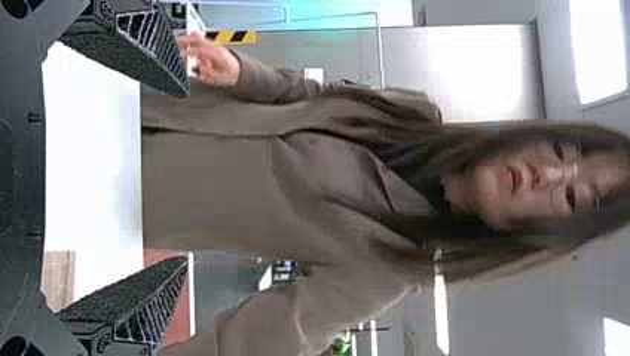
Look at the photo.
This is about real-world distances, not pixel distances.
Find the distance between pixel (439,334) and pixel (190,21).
Roughly 13.9 ft
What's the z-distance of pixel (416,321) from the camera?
Roughly 16.3 ft
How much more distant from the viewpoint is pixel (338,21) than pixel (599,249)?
Roughly 1.3 ft
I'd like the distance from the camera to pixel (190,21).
Roughly 6.0 ft
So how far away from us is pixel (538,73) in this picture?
Roughly 7.0 ft
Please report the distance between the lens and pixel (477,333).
Roughly 10.2 ft
